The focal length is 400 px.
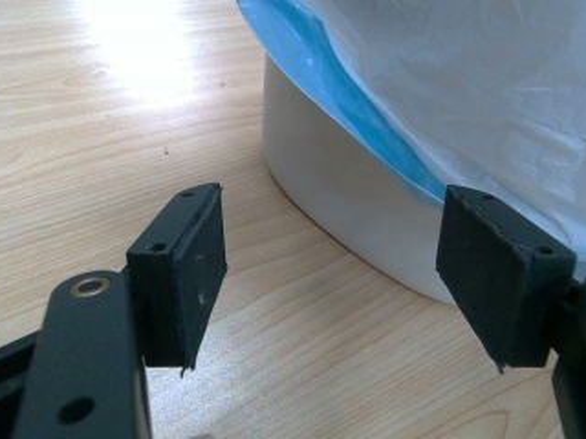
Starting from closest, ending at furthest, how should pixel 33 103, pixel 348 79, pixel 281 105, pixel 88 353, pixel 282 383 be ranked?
pixel 88 353, pixel 348 79, pixel 282 383, pixel 281 105, pixel 33 103

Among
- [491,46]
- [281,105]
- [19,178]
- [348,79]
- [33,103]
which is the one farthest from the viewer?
[33,103]

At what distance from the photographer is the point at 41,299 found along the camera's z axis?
6.90 inches

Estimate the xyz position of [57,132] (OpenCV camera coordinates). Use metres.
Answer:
(-0.138, -0.051, 0.237)

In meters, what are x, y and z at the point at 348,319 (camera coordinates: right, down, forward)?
(0.027, 0.047, 0.188)

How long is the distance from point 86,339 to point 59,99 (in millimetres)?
244

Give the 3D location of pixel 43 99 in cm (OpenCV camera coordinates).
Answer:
(-15.6, -7.5, 25.3)

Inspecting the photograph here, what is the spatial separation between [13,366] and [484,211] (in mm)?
97

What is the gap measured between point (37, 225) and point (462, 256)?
19.4 cm

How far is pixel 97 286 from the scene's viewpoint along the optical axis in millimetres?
75

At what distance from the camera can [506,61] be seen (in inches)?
3.53

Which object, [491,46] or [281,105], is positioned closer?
[491,46]

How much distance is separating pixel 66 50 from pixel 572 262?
1.077 ft

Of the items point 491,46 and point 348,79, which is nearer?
point 491,46

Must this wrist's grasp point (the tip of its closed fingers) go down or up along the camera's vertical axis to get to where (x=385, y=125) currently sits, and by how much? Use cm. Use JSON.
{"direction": "up", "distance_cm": 2.5}

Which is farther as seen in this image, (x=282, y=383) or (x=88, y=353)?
(x=282, y=383)

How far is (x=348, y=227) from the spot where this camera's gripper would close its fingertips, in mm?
93

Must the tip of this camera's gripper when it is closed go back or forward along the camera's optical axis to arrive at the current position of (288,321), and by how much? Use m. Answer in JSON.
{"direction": "forward", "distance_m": 0.076}

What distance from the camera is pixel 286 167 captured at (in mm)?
212

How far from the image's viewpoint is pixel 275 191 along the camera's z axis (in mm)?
231

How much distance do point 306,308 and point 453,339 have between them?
0.238 feet

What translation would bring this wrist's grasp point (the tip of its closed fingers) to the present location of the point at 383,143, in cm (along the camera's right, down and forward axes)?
(2.0, -1.9, 1.7)

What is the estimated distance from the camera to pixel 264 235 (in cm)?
21.2

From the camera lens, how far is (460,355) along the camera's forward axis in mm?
184

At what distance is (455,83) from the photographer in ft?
0.33

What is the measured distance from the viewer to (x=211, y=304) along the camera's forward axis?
0.10 m
